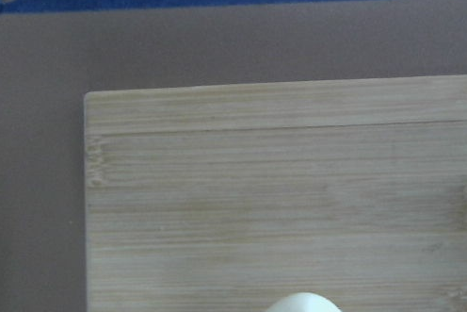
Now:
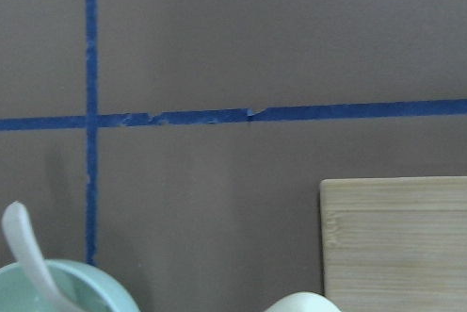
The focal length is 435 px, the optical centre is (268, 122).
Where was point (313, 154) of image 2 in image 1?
[84, 59]
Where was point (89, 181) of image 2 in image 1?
out of view
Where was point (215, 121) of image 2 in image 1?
out of view
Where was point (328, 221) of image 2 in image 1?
[90, 151]
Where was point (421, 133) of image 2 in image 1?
[231, 29]
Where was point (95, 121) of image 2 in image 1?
out of view
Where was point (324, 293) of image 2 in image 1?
[84, 254]
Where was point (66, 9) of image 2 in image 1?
out of view
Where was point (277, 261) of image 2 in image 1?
[31, 212]
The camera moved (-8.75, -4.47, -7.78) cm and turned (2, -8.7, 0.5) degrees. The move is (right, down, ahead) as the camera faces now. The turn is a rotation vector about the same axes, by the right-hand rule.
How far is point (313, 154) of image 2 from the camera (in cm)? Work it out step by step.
Match in image 1: (84, 59)
Lens distortion: small
Corrected for the turn = (84, 59) rotated by (-2, 8.7, -0.5) degrees = (158, 78)
Parallax in x = 158 - 313 = -155 px
Pixels from centre = 158 - 268 = -110 px
Depth = (focal length · move right - pixels from centre · move ahead) / parallax = (435 · (-8.75) - (-110) · (-7.78)) / (-155) = (-3806.25 - 855.8) / (-155) = -4662.05 / (-155) = 30.1 cm
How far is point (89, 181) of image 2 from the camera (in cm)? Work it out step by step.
Match in image 1: out of view, so can't triangulate
Depth by eye ≈ 33.8 cm
